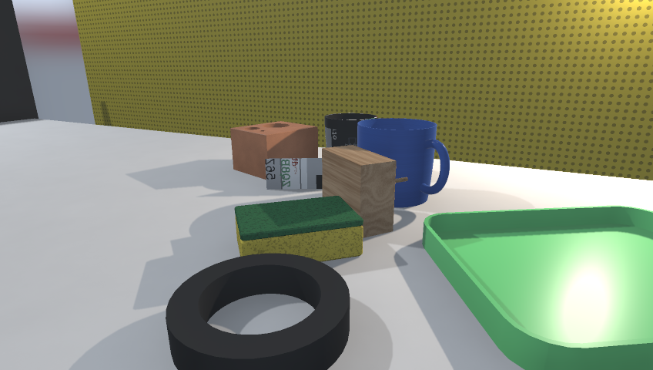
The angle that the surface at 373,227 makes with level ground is 90°.
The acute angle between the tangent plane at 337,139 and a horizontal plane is 87°.
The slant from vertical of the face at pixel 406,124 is 0°.
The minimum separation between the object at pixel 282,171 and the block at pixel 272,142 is 10mm.
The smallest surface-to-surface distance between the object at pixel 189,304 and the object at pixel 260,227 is 14mm.
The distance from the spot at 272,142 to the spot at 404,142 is 206mm.
